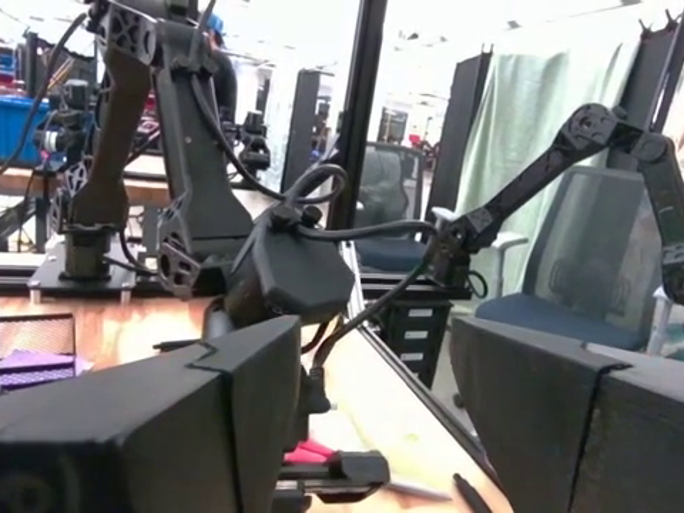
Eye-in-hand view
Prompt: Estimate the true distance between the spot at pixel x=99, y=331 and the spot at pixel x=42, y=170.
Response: 117cm

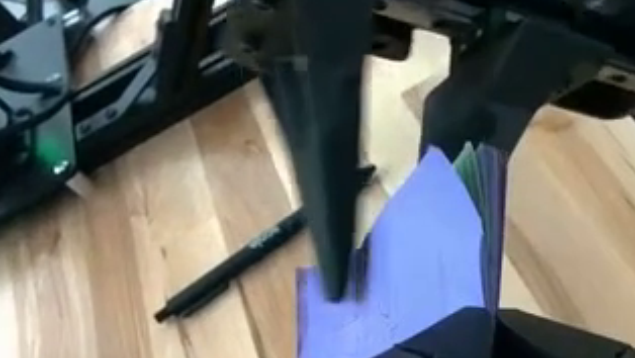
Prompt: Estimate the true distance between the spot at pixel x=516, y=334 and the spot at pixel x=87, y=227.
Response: 41cm

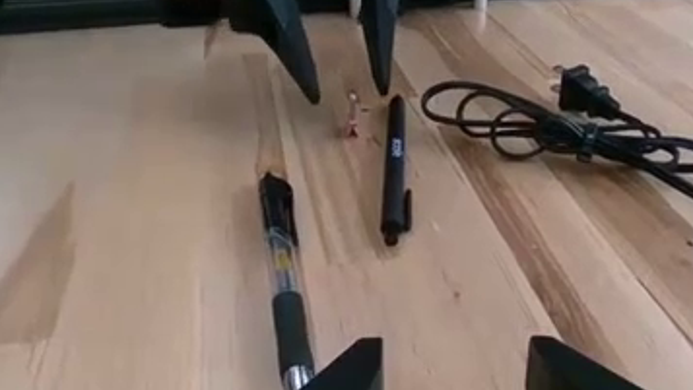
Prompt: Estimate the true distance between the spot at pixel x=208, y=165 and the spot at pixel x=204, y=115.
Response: 6cm

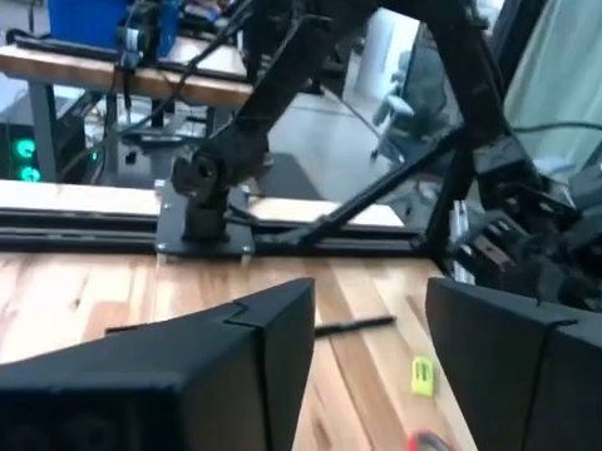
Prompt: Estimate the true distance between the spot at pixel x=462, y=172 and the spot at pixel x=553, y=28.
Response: 251cm

